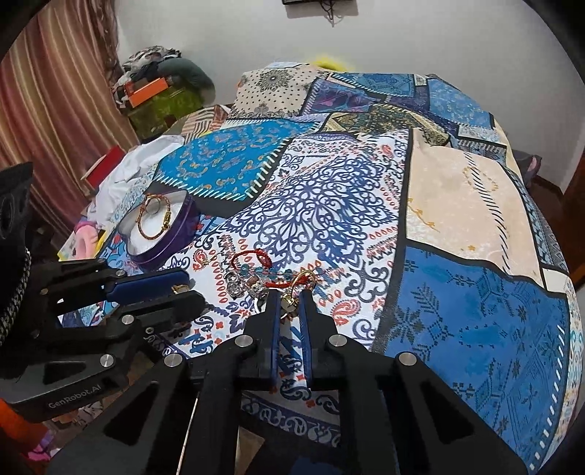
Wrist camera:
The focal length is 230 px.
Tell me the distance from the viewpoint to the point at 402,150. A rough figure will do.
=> Approximately 8 in
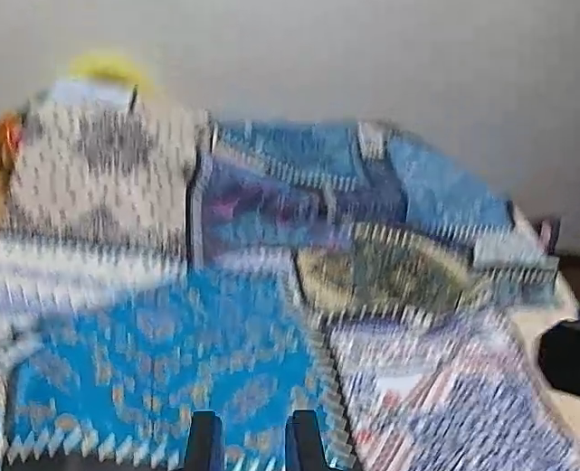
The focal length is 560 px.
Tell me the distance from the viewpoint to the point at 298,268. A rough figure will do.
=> Approximately 22 in
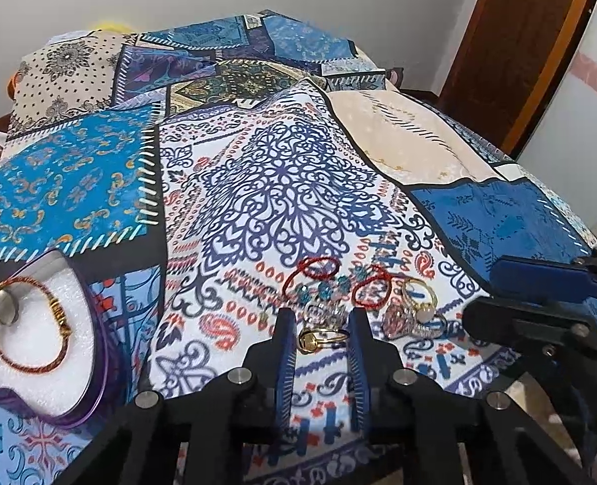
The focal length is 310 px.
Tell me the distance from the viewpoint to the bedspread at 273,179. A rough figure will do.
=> Approximately 7 in
